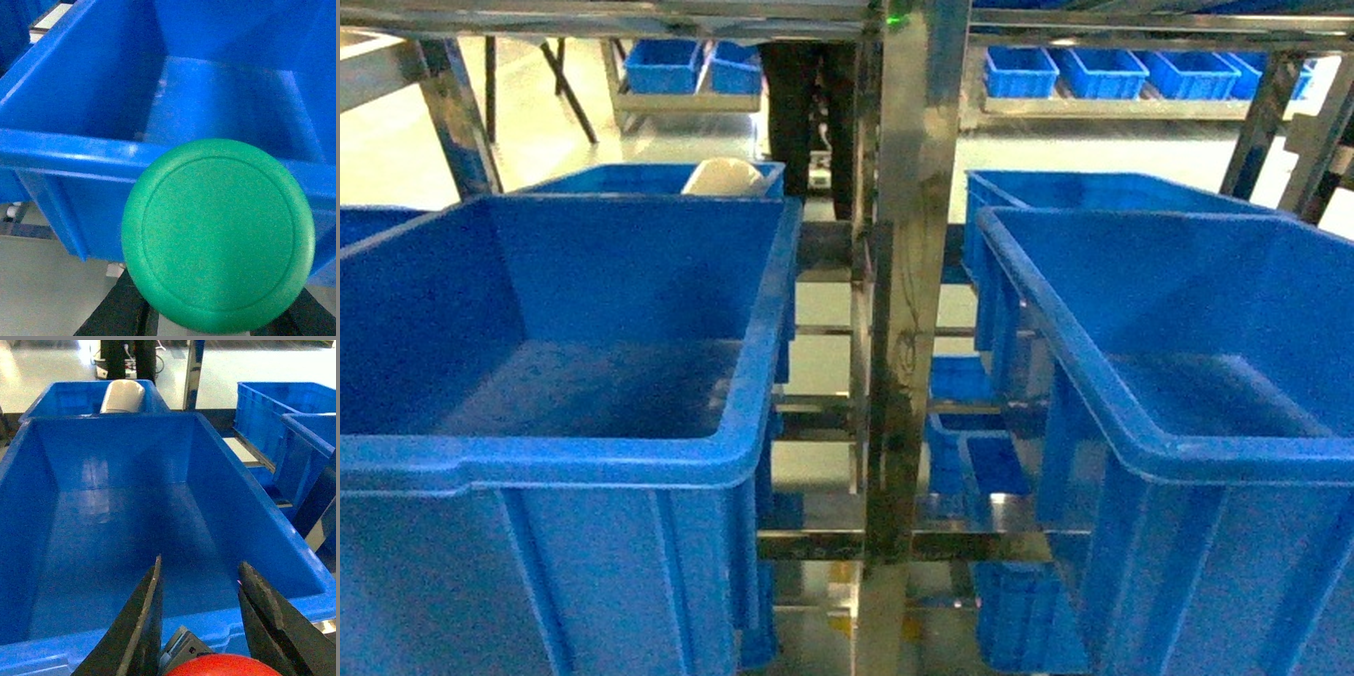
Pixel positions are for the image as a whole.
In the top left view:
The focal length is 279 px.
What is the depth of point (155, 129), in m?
0.431
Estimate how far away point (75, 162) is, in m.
0.138
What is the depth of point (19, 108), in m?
0.172
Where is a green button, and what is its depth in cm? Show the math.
Pixel: (218, 234)
Edges: (121, 236), (314, 236)
Size in the image = 314 - 121 = 193 px
Physical size ≈ 4.5 cm
Depth = focal length × physical size / size in the image = 279 × 4.5 / 193 = 6.5 cm
